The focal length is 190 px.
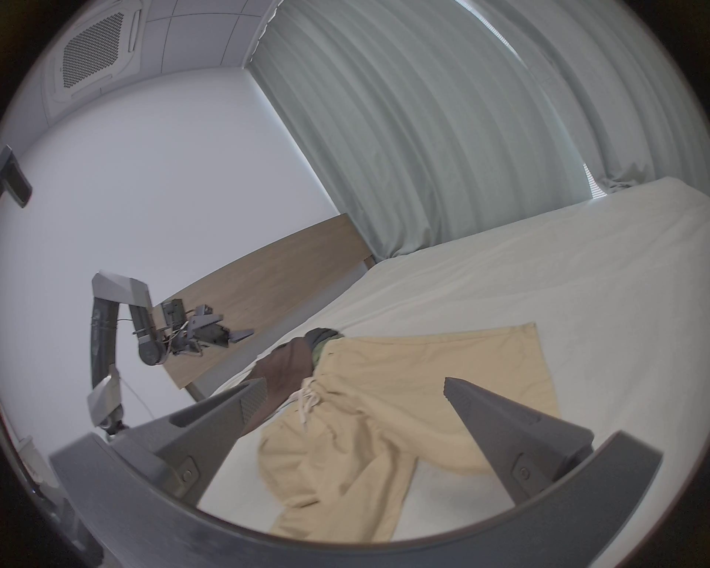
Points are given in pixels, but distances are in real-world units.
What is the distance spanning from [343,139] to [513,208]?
3.702 ft

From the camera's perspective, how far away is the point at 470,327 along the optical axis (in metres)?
0.357

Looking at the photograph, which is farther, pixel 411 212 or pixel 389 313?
pixel 411 212

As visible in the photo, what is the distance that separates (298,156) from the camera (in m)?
1.355

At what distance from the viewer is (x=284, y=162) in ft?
4.172

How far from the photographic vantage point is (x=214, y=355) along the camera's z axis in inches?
30.40

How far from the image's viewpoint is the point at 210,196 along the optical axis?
0.930 meters

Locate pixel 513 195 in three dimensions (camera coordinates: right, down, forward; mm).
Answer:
(796, -445, 726)

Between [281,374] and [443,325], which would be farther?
[281,374]

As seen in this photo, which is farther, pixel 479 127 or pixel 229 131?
pixel 229 131

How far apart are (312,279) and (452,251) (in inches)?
32.03

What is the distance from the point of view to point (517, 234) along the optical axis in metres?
0.613

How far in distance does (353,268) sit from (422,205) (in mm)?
631

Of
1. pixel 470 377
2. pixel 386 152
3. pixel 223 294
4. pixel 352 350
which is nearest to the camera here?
pixel 470 377

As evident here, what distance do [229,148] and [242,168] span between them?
0.208 metres

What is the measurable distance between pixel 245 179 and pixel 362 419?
1.428m

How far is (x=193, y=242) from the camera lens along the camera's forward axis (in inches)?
33.50

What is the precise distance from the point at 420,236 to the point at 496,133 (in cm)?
73.1

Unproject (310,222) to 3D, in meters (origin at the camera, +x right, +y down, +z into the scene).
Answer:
(-0.312, -0.449, 1.325)

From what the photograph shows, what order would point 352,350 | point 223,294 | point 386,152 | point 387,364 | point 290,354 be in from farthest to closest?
point 386,152 → point 223,294 → point 290,354 → point 352,350 → point 387,364

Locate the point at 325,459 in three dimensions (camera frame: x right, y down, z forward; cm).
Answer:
(-4.0, 24.7, 21.2)

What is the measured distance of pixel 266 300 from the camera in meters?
0.990

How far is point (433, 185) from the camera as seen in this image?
994mm
